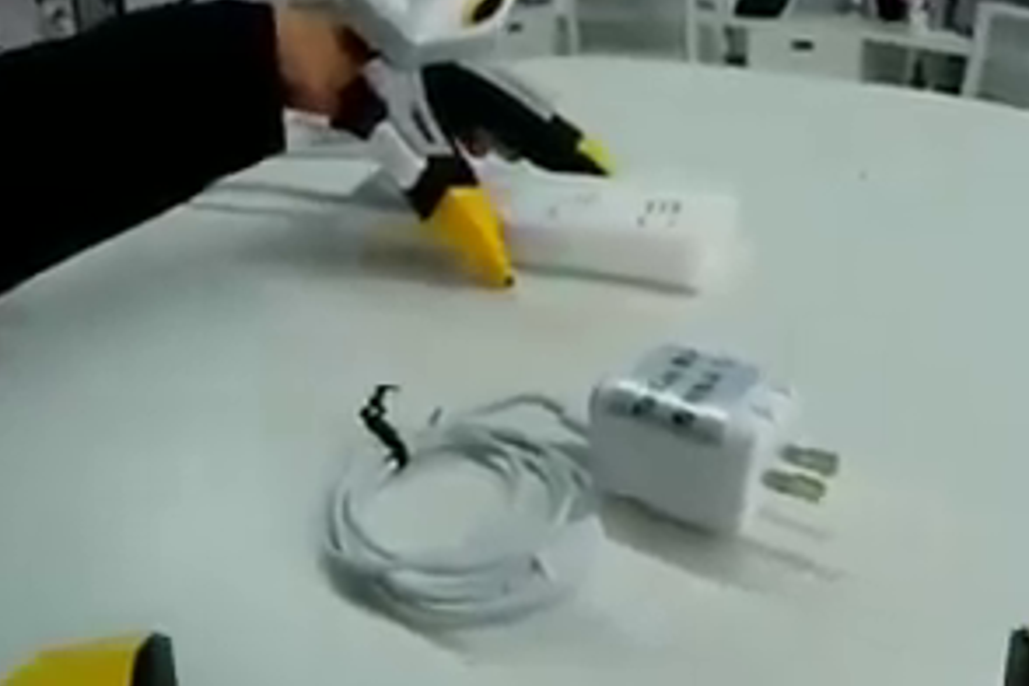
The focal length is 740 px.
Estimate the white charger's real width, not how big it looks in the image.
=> About 4.5 cm
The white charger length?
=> About 6.7 cm
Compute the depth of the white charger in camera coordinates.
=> About 18.3 cm
